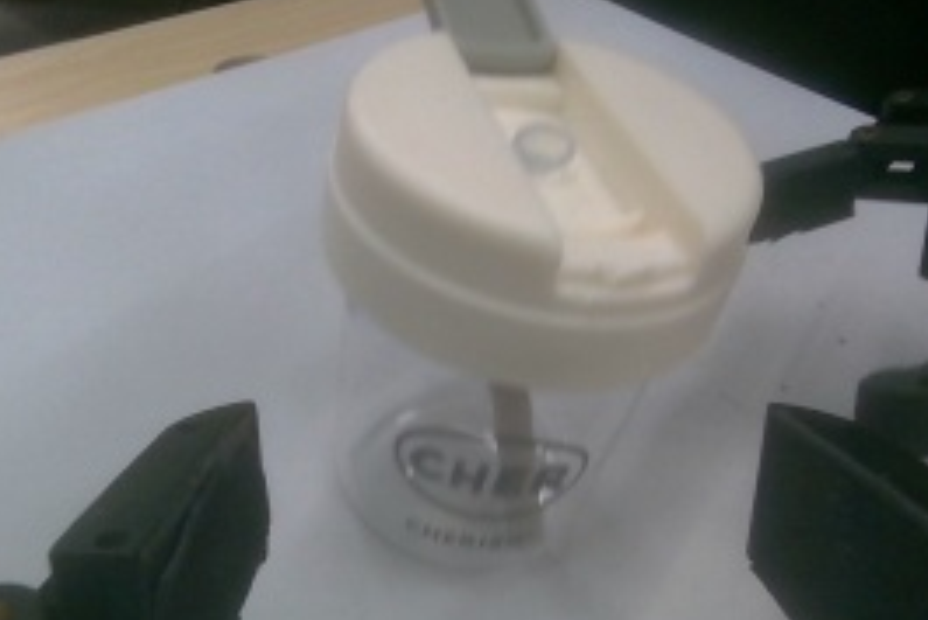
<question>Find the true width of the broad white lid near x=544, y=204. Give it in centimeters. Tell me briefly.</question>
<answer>The width of the broad white lid near x=544, y=204 is 7.4 centimeters.</answer>
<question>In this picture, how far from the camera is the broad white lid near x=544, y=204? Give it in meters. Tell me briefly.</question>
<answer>From the lens, the broad white lid near x=544, y=204 is about 0.127 meters away.</answer>
